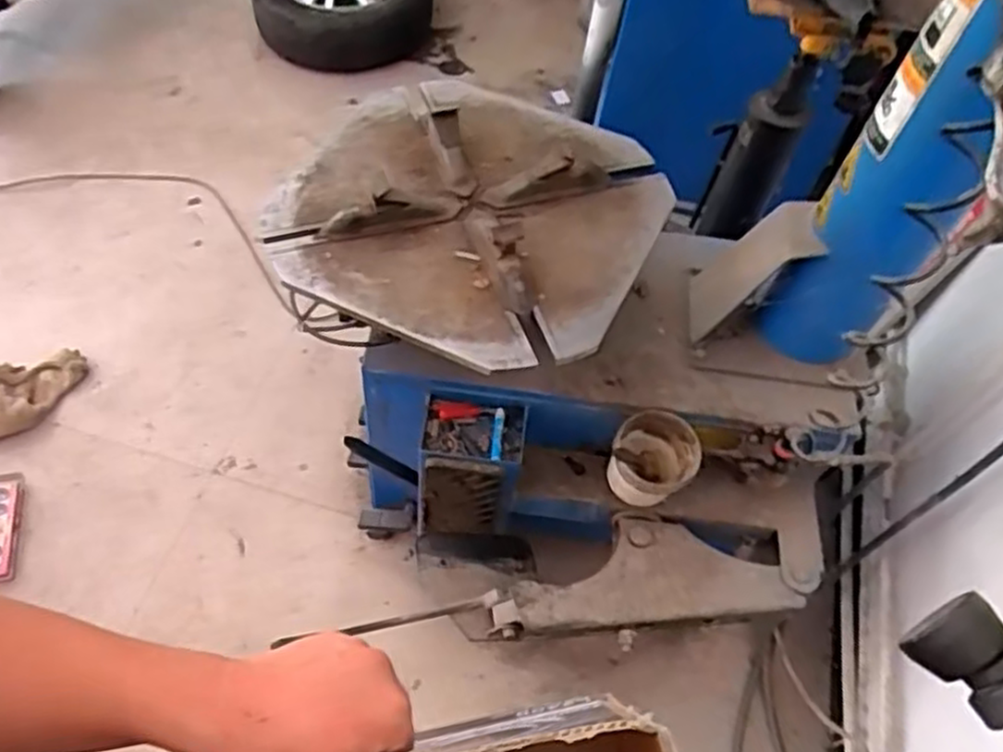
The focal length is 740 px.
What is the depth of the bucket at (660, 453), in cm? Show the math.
Edges: (652, 410), (652, 507)
Physical span ≈ 14.8 cm
Span in pixels = 507 − 410 = 97 px
Distance = focal length × physical span / span in pixels = 740 × 14.8 / 97 = 112.9 cm
